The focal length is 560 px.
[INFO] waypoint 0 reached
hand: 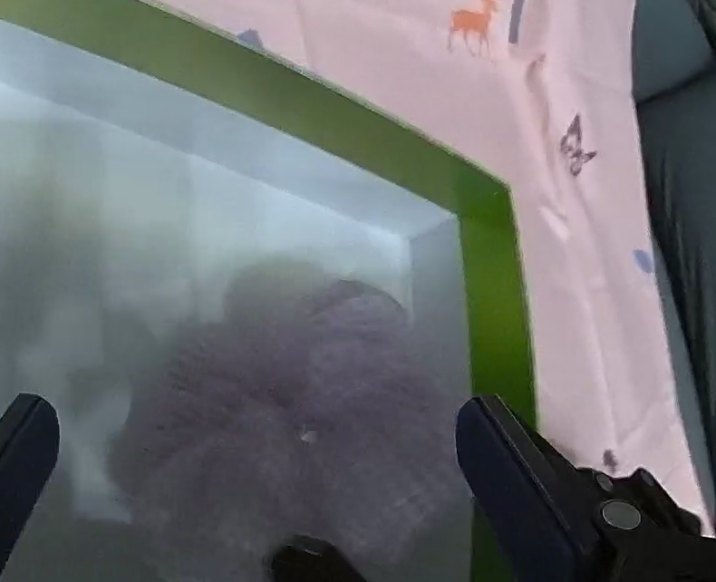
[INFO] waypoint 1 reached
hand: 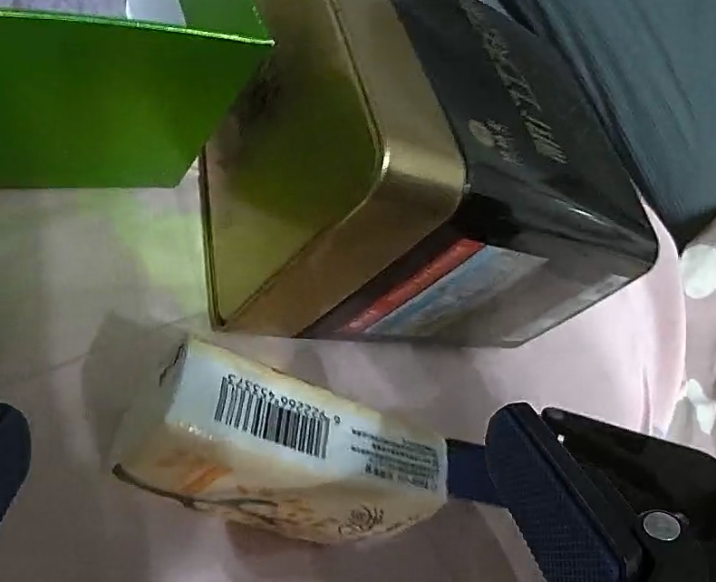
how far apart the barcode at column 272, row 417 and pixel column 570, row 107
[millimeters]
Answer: about 160 millimetres
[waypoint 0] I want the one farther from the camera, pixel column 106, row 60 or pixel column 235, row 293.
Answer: pixel column 235, row 293
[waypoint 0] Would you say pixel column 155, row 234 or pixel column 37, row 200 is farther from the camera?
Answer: pixel column 155, row 234
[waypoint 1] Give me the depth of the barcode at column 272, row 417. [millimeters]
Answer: about 112 millimetres
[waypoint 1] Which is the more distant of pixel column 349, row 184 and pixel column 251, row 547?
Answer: pixel column 251, row 547
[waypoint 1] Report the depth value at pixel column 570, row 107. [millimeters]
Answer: about 195 millimetres
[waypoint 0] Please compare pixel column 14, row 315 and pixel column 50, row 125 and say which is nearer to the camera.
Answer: pixel column 14, row 315
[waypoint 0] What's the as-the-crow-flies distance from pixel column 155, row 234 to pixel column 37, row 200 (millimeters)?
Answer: about 49 millimetres
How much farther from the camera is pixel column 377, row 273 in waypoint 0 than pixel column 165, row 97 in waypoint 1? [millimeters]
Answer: 144 millimetres
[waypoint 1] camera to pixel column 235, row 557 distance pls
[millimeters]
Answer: about 142 millimetres
